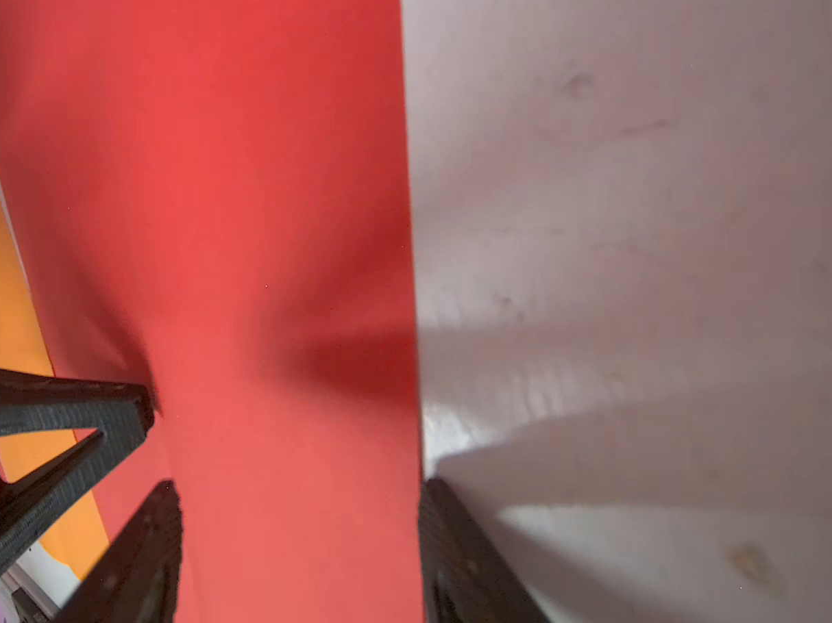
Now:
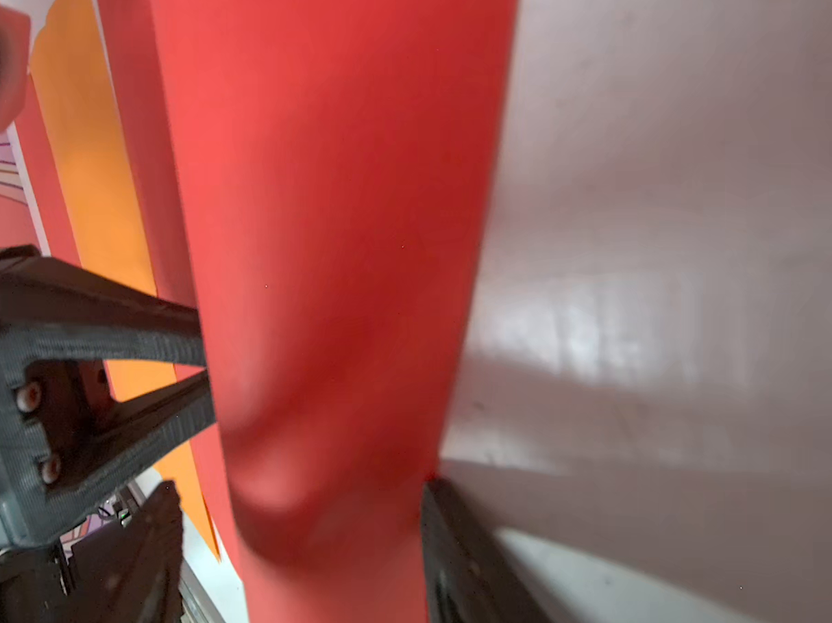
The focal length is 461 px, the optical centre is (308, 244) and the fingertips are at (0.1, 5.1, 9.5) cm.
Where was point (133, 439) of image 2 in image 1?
[27, 508]
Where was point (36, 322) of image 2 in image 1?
out of view
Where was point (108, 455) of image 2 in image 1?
[2, 529]
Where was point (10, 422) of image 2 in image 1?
out of view
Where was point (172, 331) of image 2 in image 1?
[57, 400]
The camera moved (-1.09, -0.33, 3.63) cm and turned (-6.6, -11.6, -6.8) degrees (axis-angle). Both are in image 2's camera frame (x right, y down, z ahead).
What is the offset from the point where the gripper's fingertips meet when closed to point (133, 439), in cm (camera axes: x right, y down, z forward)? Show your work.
In image 1: (27, 508)
Lens distortion: small, but non-square pixels can throw off triangulation
Depth by eye: about 13.9 cm
Right of the camera: about -5.3 cm
Down from the camera: about 5.5 cm
From the fingertips = (right, down, depth) - fingertips = (-5.3, 5.5, 13.9) - (0.1, 5.1, 9.5) = (-5.4, 0.4, 4.4) cm
Between the fingers? no
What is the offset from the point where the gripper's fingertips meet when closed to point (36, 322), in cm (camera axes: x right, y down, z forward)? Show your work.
In image 1: out of view, so can't triangulate
Depth by eye: about 12.2 cm
Right of the camera: about -7.2 cm
Down from the camera: about 1.9 cm
From the fingertips = (right, down, depth) - fingertips = (-7.2, 1.9, 12.2) - (0.1, 5.1, 9.5) = (-7.3, -3.2, 2.7) cm
Between the fingers? no
